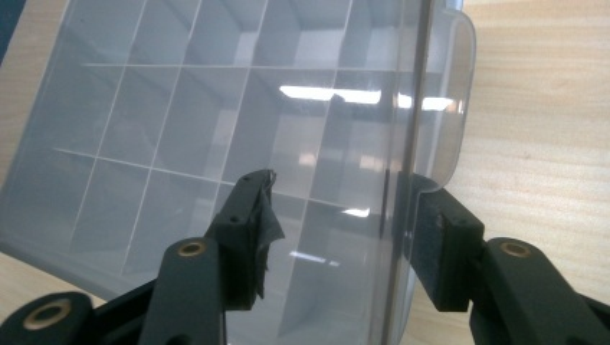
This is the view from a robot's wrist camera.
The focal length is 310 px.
nearer the camera, point (498, 52) or point (38, 312)	Point (38, 312).
depth to point (502, 222)	18.9 cm.
3D dist point (556, 130) to point (563, 108)	1.4 cm.
point (76, 53) vs point (563, 108) nearer camera	Point (563, 108).
